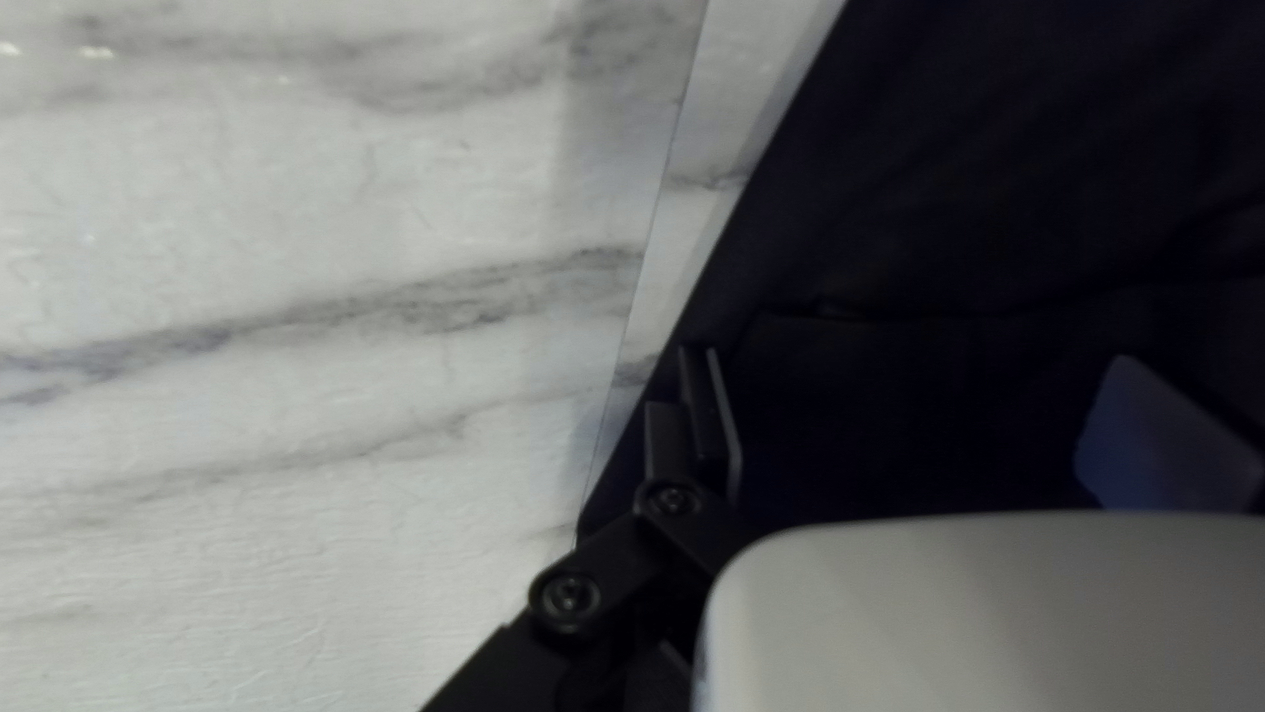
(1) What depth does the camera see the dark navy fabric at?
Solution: 159 mm
